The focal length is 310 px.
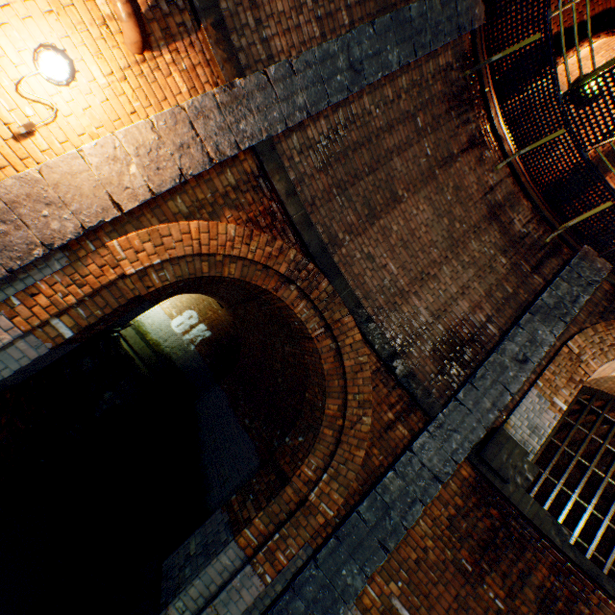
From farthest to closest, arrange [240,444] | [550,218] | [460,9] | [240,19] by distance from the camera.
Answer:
1. [240,444]
2. [550,218]
3. [460,9]
4. [240,19]

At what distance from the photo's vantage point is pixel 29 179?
2.83 m

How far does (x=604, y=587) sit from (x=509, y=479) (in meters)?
1.50

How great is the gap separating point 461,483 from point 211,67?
6.52m

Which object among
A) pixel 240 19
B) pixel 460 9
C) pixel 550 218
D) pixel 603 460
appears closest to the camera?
pixel 240 19

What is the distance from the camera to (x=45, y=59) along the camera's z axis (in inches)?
105

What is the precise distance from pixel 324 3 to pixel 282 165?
2.12m

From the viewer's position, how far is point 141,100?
3266mm

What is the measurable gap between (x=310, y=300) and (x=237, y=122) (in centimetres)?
248

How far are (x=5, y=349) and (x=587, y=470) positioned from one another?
1074 cm

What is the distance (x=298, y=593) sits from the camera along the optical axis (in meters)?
3.81

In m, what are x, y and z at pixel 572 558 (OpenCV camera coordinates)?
(3.57, 3.39, 4.15)

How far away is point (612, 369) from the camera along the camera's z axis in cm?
609

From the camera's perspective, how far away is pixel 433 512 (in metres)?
4.47

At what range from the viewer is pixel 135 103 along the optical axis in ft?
10.6

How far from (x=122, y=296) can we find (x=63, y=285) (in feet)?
1.85

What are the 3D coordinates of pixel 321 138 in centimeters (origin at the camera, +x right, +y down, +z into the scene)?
(21, -249, 454)

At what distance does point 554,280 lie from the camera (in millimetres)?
5996

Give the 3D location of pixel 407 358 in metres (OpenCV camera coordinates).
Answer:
(1.68, 0.86, 5.14)

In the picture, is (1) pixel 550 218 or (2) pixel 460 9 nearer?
(2) pixel 460 9

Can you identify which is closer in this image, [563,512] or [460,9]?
[460,9]

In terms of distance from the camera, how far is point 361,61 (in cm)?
438

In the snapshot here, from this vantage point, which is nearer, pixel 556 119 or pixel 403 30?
pixel 403 30
